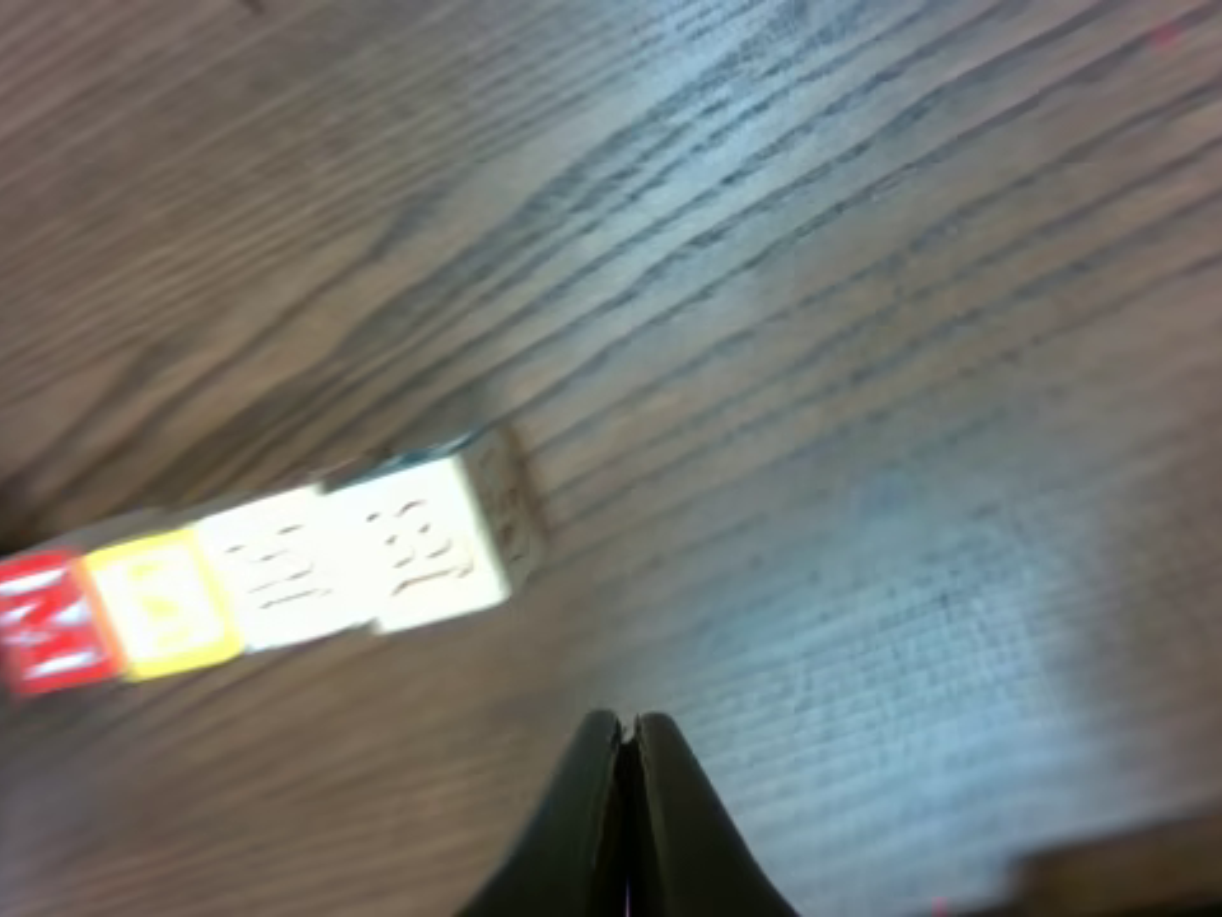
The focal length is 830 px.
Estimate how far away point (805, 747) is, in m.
0.187
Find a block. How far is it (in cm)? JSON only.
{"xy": [29, 599], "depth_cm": 18.1}
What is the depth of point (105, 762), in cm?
22.8
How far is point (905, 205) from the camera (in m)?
0.156
